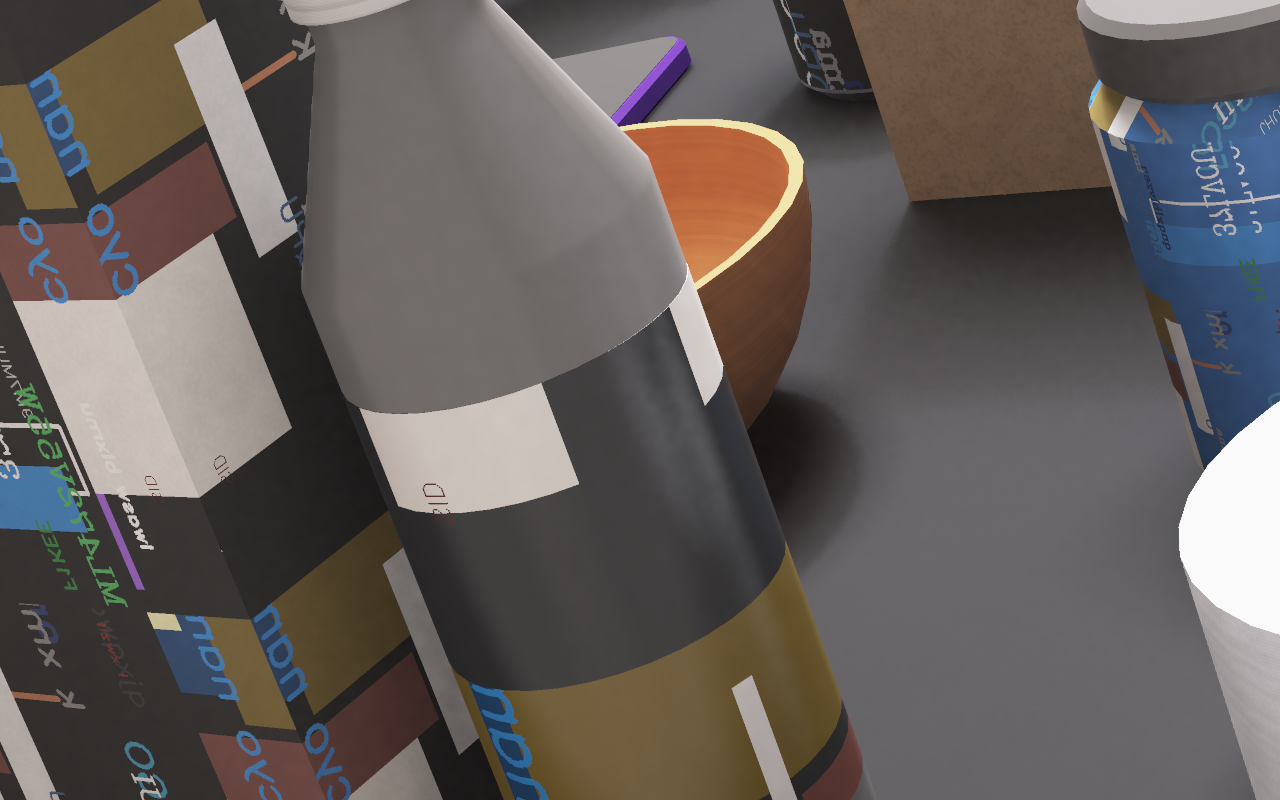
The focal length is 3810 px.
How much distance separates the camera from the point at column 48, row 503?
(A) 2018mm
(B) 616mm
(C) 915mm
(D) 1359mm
B
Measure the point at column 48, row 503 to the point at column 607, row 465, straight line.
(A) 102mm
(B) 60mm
A
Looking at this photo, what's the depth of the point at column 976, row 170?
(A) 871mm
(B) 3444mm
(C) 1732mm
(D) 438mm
A
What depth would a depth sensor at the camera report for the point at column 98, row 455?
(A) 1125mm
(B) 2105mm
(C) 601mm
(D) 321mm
C
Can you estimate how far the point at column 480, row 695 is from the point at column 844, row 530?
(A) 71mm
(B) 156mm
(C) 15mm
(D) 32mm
B
